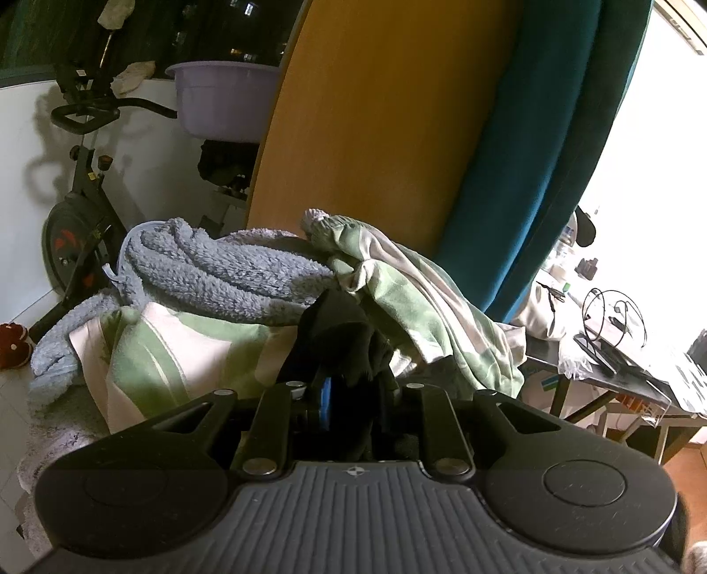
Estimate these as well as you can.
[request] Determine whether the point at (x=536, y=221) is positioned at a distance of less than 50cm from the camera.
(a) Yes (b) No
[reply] a
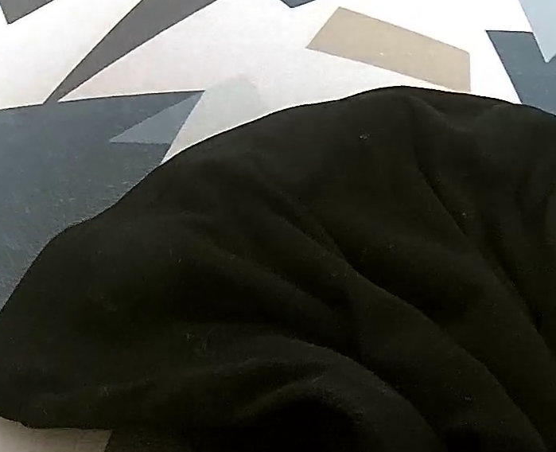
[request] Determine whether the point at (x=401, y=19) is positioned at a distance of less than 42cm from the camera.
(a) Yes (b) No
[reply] a
